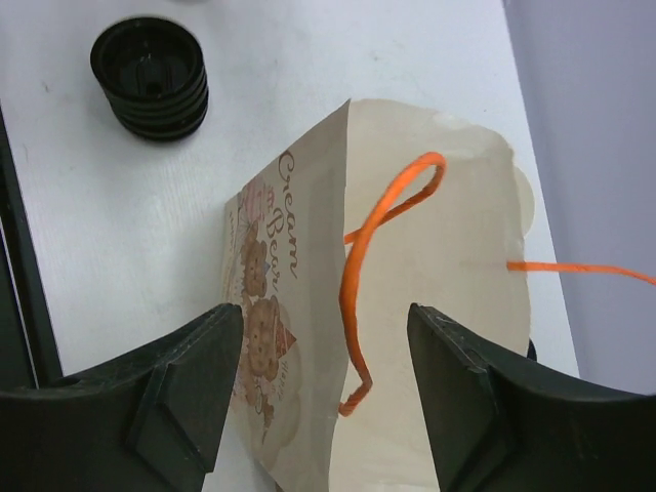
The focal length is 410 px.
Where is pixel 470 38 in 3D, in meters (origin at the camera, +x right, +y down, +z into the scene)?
(0.225, -0.320, 0.620)

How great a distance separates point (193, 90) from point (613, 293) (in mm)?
664

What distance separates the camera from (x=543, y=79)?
0.660 m

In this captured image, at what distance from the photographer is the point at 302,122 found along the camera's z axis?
47.6 centimetres

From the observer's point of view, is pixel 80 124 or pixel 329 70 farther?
pixel 329 70

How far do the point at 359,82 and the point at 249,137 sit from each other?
0.173m

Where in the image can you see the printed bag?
(441, 257)

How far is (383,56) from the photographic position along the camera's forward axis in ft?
1.768

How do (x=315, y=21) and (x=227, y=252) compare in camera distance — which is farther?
(x=315, y=21)

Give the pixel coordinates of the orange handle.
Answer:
[350, 278]

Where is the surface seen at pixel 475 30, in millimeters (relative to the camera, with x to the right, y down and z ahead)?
(234, -336, 625)

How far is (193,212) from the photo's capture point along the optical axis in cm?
41.1

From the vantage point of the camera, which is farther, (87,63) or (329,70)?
(329,70)

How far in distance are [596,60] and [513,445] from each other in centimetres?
70.2

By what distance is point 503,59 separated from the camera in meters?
0.648

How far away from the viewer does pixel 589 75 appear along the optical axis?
59.6 cm

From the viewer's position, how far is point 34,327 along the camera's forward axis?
1.127ft

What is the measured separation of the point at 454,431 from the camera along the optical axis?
98 mm

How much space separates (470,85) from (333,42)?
0.235m
